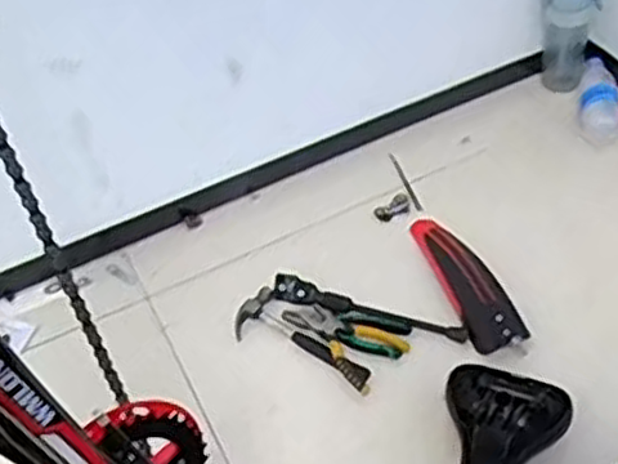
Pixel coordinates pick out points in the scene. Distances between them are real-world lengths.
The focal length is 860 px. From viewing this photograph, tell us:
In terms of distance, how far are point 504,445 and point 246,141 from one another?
658mm

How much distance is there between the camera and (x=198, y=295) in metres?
1.357

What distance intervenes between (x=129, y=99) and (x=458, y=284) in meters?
0.554

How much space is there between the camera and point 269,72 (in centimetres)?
144.6

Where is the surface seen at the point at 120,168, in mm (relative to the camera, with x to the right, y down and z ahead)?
(-285, -96, 1307)

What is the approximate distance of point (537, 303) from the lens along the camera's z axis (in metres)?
1.296

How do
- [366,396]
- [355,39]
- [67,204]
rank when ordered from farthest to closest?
1. [355,39]
2. [67,204]
3. [366,396]

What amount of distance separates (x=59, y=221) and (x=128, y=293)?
0.151m

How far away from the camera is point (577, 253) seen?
1294mm

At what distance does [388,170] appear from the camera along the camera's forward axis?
1515mm

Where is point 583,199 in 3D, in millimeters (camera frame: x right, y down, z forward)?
(421, -50, 1309)

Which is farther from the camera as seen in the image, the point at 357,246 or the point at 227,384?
the point at 357,246

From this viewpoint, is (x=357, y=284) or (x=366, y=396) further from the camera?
(x=357, y=284)

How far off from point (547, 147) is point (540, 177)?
0.085 metres

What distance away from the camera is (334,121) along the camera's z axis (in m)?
1.586

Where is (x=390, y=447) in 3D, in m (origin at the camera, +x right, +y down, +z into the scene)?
(0.105, 0.278, 1.107)

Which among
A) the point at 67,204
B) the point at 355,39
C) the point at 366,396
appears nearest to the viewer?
the point at 366,396

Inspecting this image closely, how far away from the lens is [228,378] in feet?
3.982

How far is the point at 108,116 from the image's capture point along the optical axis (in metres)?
1.260

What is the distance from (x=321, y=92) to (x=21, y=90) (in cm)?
59.3

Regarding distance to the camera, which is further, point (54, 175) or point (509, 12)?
point (509, 12)

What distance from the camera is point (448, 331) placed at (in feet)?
4.044

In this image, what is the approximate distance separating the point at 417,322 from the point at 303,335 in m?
0.168
